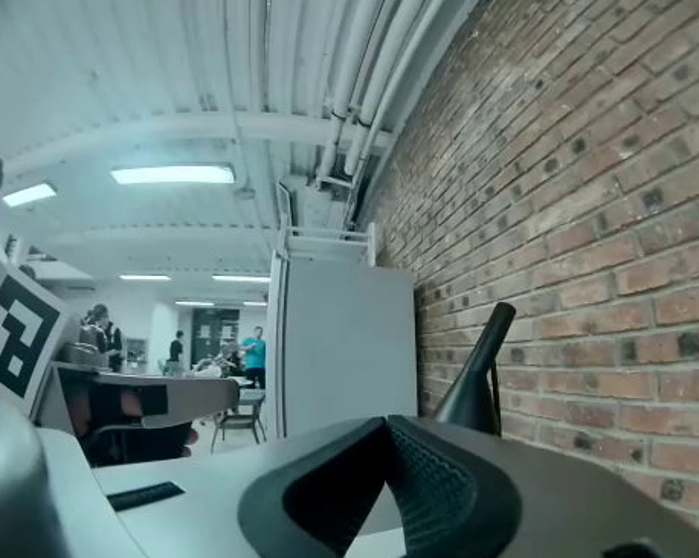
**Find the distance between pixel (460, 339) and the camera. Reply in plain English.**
66.1 cm, roughly.

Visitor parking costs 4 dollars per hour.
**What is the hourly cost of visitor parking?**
4 dollars

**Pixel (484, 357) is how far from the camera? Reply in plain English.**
Around 34.5 cm.

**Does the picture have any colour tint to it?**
Yes, the room has a cool, bluish-green tint.

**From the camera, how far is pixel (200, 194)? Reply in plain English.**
256.0 cm or so.

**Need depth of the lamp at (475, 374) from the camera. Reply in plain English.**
33.4 cm.

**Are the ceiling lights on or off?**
They're on

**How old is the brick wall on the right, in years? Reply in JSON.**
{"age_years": null, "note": "can't tell from the photo"}

